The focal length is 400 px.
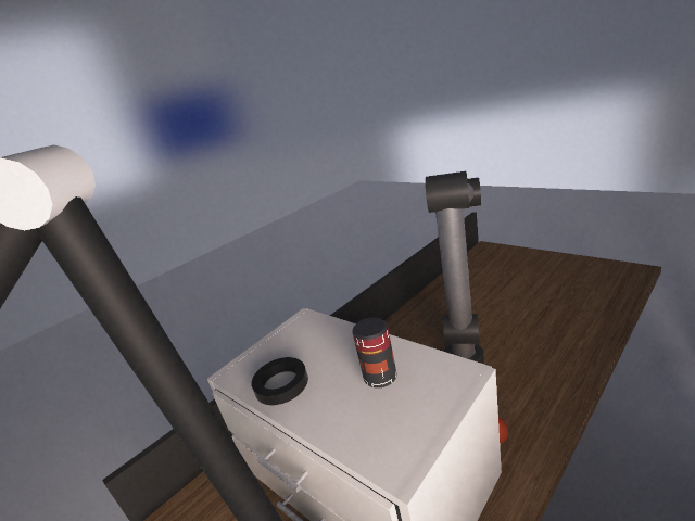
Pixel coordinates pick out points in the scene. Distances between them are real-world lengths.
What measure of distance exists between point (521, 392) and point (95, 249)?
1.041 m

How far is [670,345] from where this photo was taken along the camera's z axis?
2250mm

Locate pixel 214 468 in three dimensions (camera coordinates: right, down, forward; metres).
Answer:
(-0.138, 0.216, 0.416)

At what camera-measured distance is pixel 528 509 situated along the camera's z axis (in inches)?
30.99

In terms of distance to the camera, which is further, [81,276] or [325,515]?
[325,515]

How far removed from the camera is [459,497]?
69.9cm

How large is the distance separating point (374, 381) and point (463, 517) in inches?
11.28

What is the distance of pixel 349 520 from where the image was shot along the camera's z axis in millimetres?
704

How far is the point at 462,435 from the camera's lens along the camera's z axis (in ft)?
2.187

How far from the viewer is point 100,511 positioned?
2.024 m

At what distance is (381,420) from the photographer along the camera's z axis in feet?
2.268

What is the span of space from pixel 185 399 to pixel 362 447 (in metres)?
0.363

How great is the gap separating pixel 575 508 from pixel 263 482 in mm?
1369

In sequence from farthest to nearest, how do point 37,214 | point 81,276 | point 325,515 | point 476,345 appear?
point 476,345, point 325,515, point 81,276, point 37,214

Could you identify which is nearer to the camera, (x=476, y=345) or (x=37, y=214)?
(x=37, y=214)

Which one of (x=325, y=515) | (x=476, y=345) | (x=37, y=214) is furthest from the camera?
(x=476, y=345)

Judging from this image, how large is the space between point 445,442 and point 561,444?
1.442 feet

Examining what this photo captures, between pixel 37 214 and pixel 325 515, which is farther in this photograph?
pixel 325 515

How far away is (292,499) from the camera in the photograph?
0.847 meters

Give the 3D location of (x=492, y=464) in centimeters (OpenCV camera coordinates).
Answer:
(29.3, 41.1, 81.0)

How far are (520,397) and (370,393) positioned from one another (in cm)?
50.0

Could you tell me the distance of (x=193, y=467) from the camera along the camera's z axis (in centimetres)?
102.5

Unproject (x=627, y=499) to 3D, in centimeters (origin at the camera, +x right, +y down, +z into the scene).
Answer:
(110.6, 94.7, 158.8)
